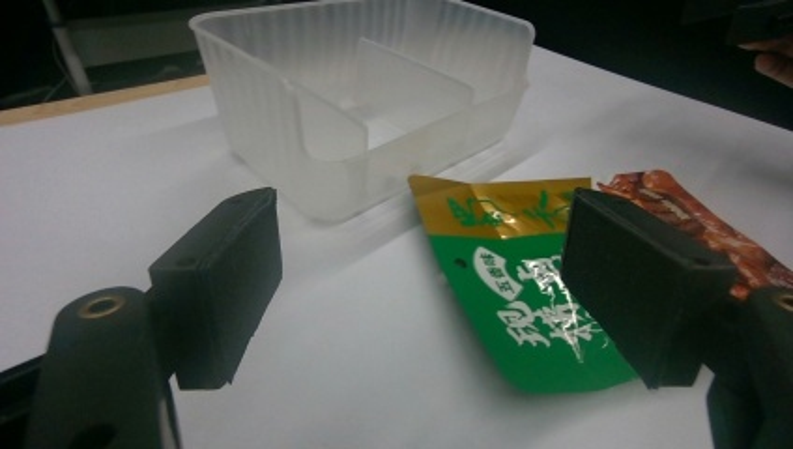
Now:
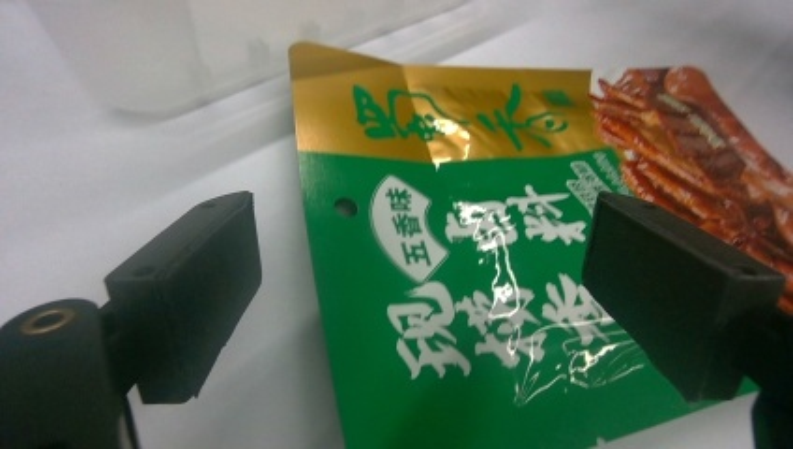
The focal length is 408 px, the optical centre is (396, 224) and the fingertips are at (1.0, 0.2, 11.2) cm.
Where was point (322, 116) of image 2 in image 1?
[435, 215]
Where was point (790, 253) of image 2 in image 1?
[742, 279]
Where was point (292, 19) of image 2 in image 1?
[407, 163]
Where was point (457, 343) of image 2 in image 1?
[539, 331]
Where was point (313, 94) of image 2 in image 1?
[428, 203]
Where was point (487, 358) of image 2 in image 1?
[558, 339]
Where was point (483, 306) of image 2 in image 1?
[549, 314]
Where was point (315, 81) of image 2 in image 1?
[427, 196]
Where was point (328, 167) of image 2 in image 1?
[445, 242]
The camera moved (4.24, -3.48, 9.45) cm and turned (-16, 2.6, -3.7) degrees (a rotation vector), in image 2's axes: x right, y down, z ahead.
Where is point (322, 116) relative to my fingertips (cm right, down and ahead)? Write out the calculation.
Match in image 1: (435, 215)
Lens distortion: small
Without the rotation = (435, 215) rotated by (16, -2.6, 3.7) degrees = (422, 100)
Parallax in x = 422 - 322 = 100 px
Pixels from centre = 422 - 396 = 26 px
Depth = (focal length * move right - pixels from centre * move ahead) / parallax = (408 * 4.24 - 26 * 9.45) / 100 = (1729.92 - 245.7) / 100 = 1484.22 / 100 = 14.8 cm
Right of the camera = (x - centre x) * depth / focal length = (322 - 396) * 14.8 / 408 = -2.7 cm
Down from the camera = (y - centre y) * depth / focal length = (116 - 224) * 14.8 / 408 = -3.9 cm
From the fingertips = (right, down, depth) - fingertips = (-2.7, -3.9, 14.8) - (1.0, 0.2, 11.2) = (-3.7, -4.1, 3.6) cm
Is that point where the fingertips would close? no
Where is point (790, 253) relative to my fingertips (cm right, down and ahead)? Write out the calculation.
Match in image 1: (742, 279)
Lens distortion: small
Without the rotation = (742, 279) rotated by (16, -2.6, 3.7) degrees = (709, 185)
Parallax in x = 709 - 790 = -81 px
Pixels from centre = 709 - 396 = 313 px
Depth = (focal length * move right - pixels from centre * move ahead) / parallax = (408 * 4.24 - 313 * 9.45) / (-81) = (1729.92 - 2957.85) / (-81) = -1227.93 / (-81) = 15.2 cm
Right of the camera = (x - centre x) * depth / focal length = (790 - 396) * 15.2 / 408 = 14.7 cm
Down from the camera = (y - centre y) * depth / focal length = (253 - 224) * 15.2 / 408 = 1.1 cm
From the fingertips = (right, down, depth) - fingertips = (14.7, 1.1, 15.2) - (1.0, 0.2, 11.2) = (13.7, 0.9, 4.0) cm
Is that point where the fingertips would close? no
